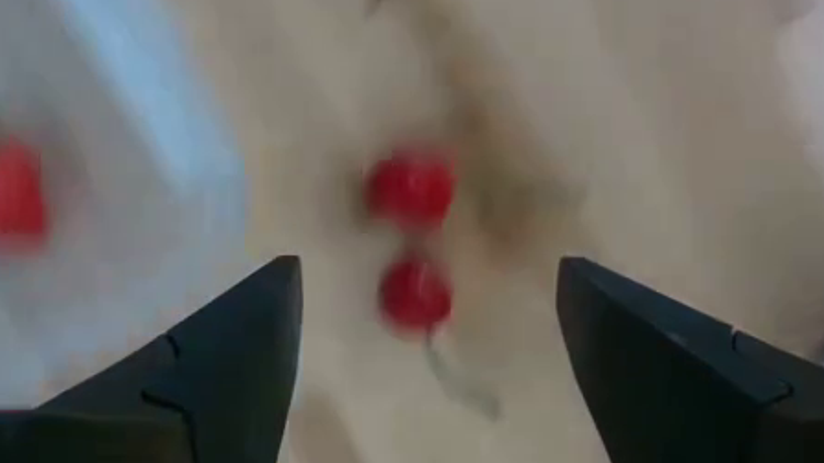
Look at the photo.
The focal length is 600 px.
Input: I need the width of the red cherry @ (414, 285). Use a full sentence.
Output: For the red cherry @ (414, 285), the width is 0.9 in.
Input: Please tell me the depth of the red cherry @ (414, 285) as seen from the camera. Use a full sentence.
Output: The red cherry @ (414, 285) appears at a camera distance of 7.3 in.
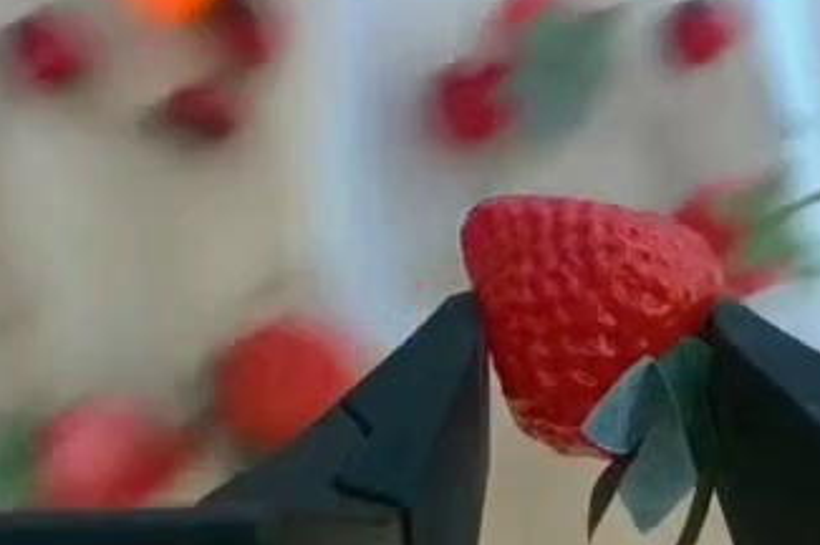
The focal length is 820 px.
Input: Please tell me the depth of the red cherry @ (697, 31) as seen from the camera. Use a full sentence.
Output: The red cherry @ (697, 31) appears at a camera distance of 9.7 in.
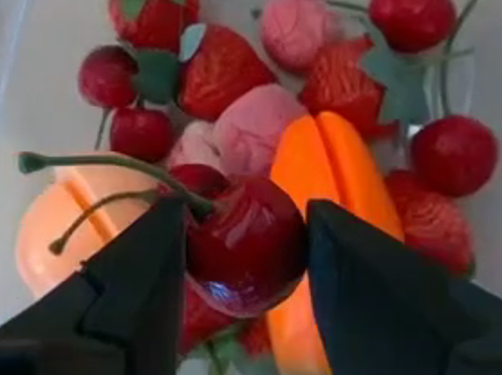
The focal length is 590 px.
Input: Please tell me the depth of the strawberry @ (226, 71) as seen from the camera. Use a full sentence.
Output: The strawberry @ (226, 71) appears at a camera distance of 6.7 in.
